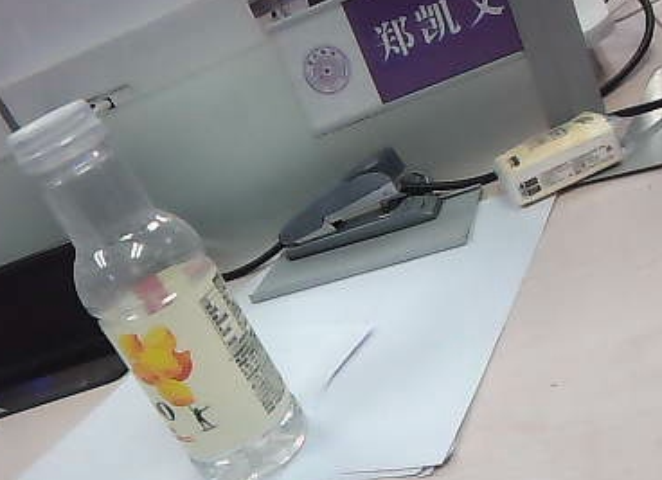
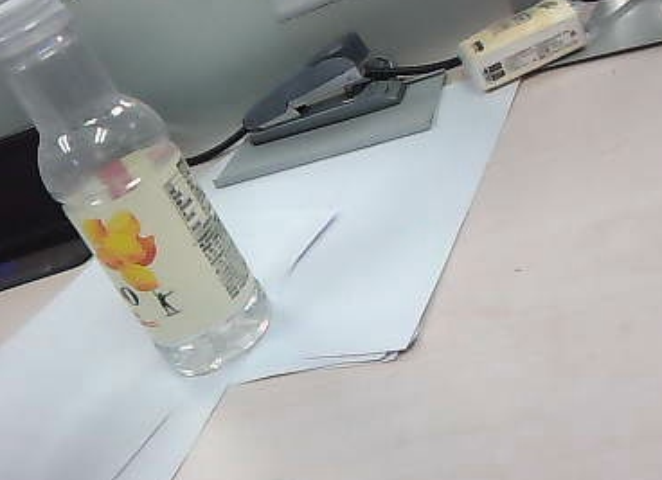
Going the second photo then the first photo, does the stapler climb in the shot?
no
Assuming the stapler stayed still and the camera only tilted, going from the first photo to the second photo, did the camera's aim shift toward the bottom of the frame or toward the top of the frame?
toward the bottom of the frame
